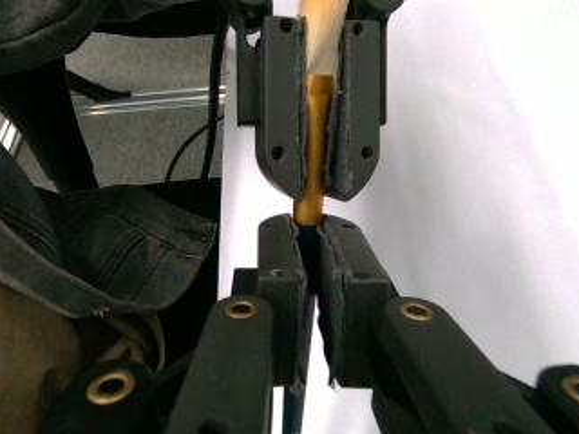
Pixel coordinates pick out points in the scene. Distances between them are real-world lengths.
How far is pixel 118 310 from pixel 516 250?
0.25 meters

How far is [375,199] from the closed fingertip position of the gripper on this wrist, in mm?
149

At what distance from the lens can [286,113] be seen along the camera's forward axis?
0.09m

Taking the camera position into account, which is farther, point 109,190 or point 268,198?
point 109,190

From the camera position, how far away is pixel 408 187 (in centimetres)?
25.4

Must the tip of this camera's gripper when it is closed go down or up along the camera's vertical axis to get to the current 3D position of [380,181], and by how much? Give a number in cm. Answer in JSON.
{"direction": "up", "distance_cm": 2.9}

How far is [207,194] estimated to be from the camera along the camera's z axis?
0.38 m

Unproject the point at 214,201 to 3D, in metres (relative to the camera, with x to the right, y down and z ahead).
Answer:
(-0.073, -0.015, 0.377)

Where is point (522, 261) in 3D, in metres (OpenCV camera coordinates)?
(0.128, 0.025, 0.225)

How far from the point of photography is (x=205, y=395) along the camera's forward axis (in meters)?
0.05

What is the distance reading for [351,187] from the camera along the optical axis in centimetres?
8.7

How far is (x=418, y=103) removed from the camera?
0.958 ft

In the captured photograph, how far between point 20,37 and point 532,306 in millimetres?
353

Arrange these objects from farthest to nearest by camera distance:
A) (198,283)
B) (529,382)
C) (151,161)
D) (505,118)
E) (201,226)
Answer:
(151,161) > (201,226) > (198,283) > (505,118) > (529,382)

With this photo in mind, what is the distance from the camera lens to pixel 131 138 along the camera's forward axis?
1.18 metres

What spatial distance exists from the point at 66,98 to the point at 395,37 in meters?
0.37

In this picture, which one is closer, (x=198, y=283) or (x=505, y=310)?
(x=505, y=310)

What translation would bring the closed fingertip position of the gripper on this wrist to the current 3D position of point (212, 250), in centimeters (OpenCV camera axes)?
(-6.9, 2.3, 22.6)

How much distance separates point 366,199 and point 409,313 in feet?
0.62

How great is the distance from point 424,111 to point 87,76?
1.40m

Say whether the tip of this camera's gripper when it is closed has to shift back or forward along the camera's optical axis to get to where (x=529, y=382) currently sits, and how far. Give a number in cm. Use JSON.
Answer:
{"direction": "forward", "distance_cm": 8.0}

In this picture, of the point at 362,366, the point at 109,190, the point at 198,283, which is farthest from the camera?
the point at 109,190

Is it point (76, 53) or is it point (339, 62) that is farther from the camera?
point (76, 53)

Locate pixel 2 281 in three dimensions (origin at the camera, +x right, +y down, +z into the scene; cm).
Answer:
(-18.4, 4.1, 23.9)

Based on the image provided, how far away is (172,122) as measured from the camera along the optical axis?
1207 mm

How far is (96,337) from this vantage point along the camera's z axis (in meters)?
0.29
